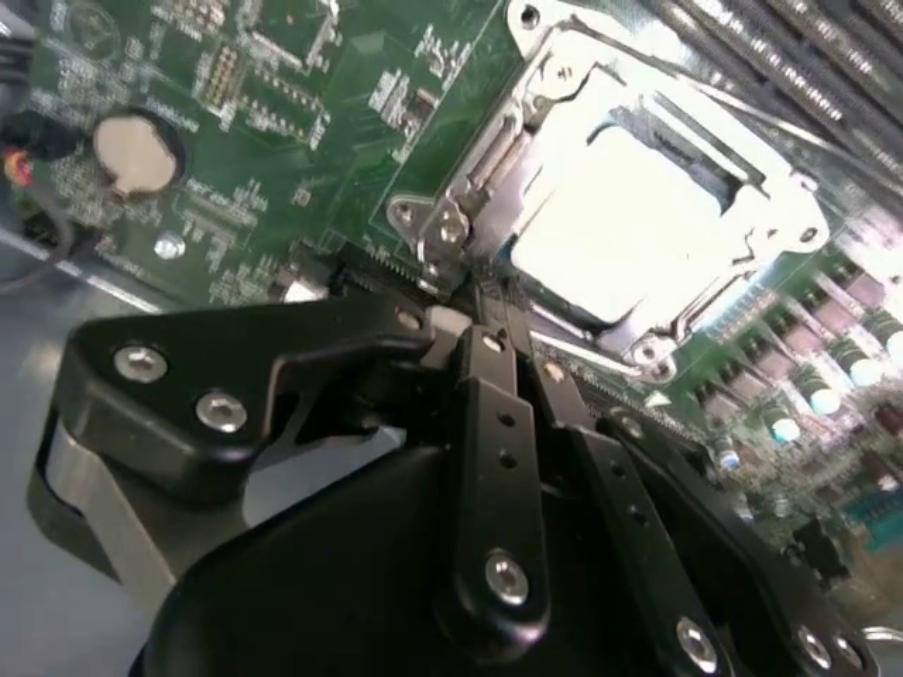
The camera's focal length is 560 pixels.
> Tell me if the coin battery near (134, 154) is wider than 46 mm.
no
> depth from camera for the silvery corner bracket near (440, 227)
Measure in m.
About 0.147 m from the camera.
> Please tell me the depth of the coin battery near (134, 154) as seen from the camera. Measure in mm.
Somewhere near 141 mm.
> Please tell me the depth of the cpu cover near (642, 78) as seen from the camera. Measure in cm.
It's 12.8 cm away.
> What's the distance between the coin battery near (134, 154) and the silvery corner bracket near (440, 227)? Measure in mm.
80 mm
